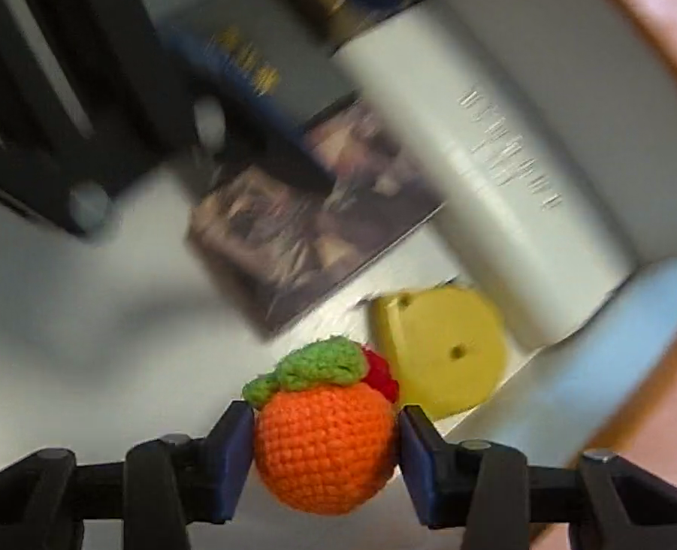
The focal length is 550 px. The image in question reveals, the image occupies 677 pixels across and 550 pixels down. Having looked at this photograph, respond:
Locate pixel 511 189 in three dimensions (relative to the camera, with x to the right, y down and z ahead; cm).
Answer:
(7.4, -3.7, 23.3)

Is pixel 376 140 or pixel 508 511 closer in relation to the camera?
pixel 508 511

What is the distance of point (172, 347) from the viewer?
22.5 centimetres

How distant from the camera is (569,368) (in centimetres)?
20.1

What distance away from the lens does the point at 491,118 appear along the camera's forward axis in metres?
0.24

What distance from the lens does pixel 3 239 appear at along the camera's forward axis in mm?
219

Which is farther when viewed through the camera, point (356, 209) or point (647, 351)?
point (356, 209)

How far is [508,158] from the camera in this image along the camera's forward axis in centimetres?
23.5

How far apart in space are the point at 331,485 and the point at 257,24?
0.19 m

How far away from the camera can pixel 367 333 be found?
0.24 m

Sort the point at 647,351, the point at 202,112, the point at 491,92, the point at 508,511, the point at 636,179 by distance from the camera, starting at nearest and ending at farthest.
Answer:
1. the point at 508,511
2. the point at 202,112
3. the point at 647,351
4. the point at 636,179
5. the point at 491,92

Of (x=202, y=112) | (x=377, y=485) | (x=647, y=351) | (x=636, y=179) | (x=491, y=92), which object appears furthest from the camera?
(x=491, y=92)

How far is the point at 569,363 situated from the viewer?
0.673ft

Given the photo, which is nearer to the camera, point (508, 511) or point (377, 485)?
point (508, 511)

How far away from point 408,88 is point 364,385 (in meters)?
0.14

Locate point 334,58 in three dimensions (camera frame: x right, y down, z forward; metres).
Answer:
(-0.001, -0.095, 0.235)

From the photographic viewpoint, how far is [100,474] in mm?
89

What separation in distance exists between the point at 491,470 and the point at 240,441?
58 millimetres

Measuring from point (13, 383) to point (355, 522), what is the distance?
156mm

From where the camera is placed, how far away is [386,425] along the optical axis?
13.2 centimetres

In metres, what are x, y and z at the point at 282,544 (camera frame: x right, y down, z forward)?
(-0.023, 0.110, 0.212)

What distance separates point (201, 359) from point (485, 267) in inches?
4.96

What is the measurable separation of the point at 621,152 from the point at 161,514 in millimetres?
212
